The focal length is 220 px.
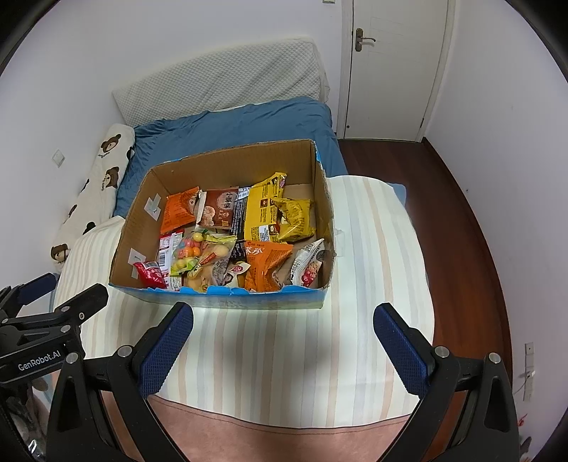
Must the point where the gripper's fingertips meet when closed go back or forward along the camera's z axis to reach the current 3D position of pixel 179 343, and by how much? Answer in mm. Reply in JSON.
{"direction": "back", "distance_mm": 36}

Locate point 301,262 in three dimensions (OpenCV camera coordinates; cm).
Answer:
(2.7, 2.6, 27.9)

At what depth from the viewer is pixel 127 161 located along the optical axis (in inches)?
41.94

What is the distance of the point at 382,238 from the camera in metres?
0.35

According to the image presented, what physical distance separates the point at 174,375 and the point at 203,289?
168mm

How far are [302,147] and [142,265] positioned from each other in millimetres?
352

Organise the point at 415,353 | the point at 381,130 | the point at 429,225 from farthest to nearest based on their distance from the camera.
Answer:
1. the point at 381,130
2. the point at 429,225
3. the point at 415,353

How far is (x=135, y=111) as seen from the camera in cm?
119.7

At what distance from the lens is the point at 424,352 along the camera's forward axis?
0.07 metres

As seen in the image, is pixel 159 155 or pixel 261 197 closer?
pixel 261 197

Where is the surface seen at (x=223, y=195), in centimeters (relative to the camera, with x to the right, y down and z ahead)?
(-10.7, -8.6, 39.1)

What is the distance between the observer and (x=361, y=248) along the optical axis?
0.35 m

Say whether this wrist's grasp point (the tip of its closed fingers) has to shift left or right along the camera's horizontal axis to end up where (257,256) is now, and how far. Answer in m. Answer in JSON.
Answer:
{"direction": "left", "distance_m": 0.036}

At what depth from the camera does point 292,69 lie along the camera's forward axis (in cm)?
112.8

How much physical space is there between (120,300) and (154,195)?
0.768 ft

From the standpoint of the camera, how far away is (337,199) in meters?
0.41

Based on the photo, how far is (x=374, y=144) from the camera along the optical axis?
1722mm

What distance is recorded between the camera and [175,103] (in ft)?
4.06

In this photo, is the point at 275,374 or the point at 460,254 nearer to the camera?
the point at 275,374

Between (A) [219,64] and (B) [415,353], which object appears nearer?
(B) [415,353]

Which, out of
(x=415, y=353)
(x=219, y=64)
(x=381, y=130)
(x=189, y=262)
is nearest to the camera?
(x=415, y=353)

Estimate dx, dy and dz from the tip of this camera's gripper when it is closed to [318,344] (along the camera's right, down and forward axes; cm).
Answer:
(5.3, 11.1, 16.0)

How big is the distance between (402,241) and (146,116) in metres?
1.85

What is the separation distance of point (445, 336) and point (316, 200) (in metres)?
1.22

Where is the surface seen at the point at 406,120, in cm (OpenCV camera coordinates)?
(115.8, -112.0, 154.5)

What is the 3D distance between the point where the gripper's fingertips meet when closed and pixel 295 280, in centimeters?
14.4

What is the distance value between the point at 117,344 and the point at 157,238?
24.3 cm
